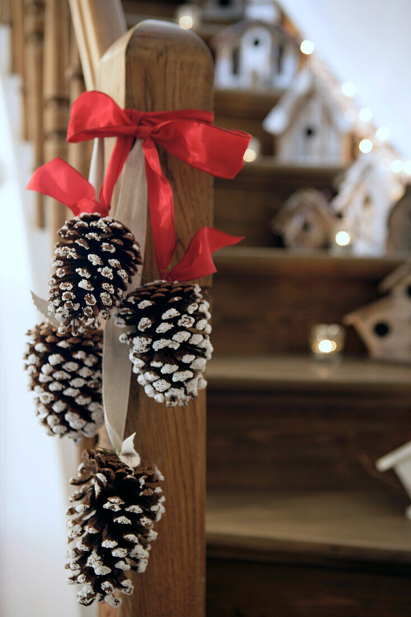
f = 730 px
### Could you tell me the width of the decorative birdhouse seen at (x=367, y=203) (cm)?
13.3

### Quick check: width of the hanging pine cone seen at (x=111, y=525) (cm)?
7.6

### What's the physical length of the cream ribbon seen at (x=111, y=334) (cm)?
29.3

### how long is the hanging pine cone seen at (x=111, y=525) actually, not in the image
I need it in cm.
12.2

